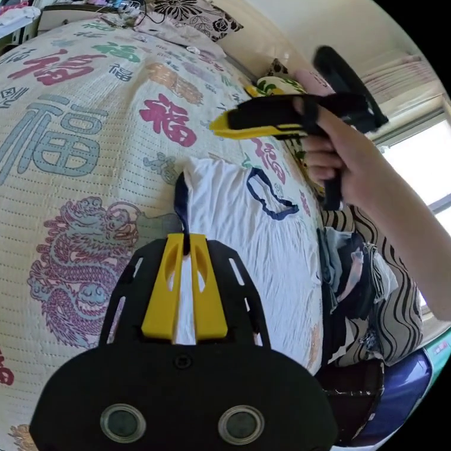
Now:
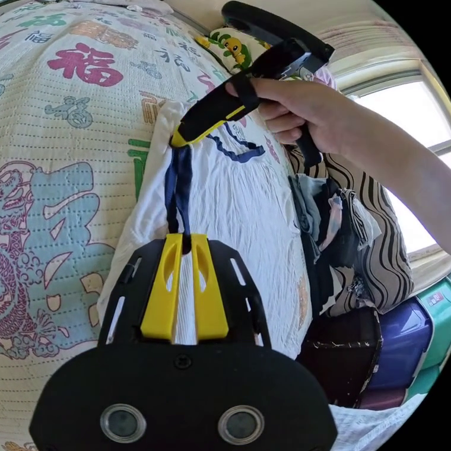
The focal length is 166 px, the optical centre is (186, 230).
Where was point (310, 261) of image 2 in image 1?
[327, 311]
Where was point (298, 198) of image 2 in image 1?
[323, 250]
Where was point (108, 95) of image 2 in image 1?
[187, 156]
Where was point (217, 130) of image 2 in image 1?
[263, 191]
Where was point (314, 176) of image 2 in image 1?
[341, 229]
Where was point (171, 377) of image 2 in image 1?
on the gripper
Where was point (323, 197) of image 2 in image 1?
[346, 251]
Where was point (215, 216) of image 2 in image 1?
[255, 266]
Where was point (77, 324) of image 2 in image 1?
hidden
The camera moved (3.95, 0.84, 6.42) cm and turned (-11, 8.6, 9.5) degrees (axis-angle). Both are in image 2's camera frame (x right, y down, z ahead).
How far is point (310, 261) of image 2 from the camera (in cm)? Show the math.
In image 1: (327, 311)
Lens distortion: too large to triangulate
Depth by eye ≈ 49.6 cm
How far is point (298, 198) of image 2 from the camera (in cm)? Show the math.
In image 1: (323, 250)
Lens distortion: too large to triangulate
Depth by eye ≈ 53.4 cm
